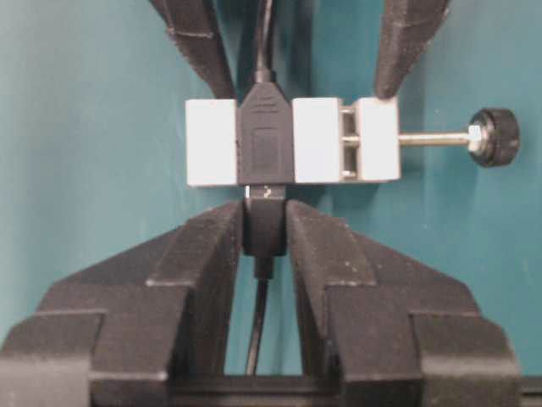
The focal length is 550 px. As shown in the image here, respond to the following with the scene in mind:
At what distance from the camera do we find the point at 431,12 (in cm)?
12.5

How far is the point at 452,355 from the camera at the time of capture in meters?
0.069

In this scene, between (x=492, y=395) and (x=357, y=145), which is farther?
(x=357, y=145)

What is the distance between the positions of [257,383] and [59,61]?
0.143m

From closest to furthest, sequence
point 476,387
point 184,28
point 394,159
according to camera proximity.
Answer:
point 476,387 → point 184,28 → point 394,159

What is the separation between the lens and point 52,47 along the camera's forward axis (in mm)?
177

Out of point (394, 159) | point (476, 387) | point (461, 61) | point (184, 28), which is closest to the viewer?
point (476, 387)

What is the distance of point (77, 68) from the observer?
178mm

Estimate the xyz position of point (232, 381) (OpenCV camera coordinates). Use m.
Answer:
(-0.005, 0.022, 0.072)

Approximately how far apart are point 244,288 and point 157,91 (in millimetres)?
70

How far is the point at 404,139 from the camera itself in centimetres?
16.6

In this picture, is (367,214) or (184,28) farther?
(367,214)

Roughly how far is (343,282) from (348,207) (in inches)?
3.92

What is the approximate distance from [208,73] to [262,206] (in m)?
0.044

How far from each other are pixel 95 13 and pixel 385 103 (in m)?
0.097

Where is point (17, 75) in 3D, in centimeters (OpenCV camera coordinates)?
(-8.0, -4.3, 17.6)

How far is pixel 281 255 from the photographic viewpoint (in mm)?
170

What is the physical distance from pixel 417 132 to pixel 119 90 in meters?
0.095

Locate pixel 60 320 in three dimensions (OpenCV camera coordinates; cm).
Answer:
(-2.8, 1.5, 7.4)

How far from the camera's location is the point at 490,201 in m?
0.188

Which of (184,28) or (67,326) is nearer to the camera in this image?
(67,326)

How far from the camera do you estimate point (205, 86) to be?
18.0 centimetres

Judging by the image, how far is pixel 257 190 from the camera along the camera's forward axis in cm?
16.9
